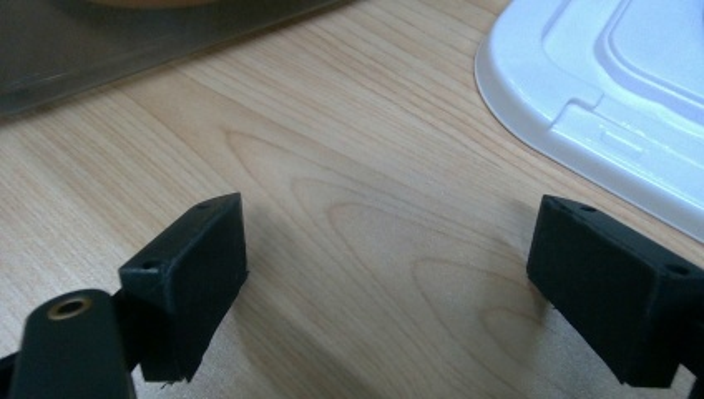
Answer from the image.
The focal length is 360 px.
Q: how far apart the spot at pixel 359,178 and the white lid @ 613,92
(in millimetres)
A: 91 millimetres
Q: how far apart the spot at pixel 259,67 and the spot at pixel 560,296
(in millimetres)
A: 124 millimetres
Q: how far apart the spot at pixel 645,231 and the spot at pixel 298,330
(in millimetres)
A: 104 millimetres
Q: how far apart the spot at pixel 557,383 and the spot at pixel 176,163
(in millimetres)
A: 125 millimetres
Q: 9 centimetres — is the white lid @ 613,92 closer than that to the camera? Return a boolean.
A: false
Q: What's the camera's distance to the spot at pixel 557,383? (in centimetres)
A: 8.8 centimetres
